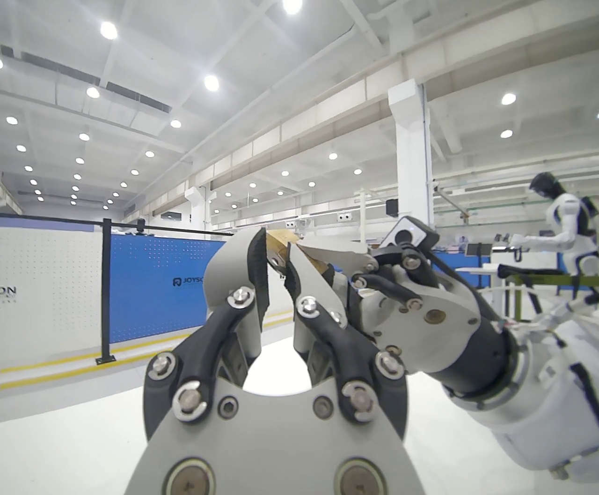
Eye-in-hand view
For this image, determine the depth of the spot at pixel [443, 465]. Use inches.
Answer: 10.0 in
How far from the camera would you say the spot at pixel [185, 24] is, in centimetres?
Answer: 289.7 cm
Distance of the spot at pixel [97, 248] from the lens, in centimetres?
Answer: 163.4 cm
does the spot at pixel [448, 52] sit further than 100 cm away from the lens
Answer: yes
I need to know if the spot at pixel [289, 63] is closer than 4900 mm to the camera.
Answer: yes
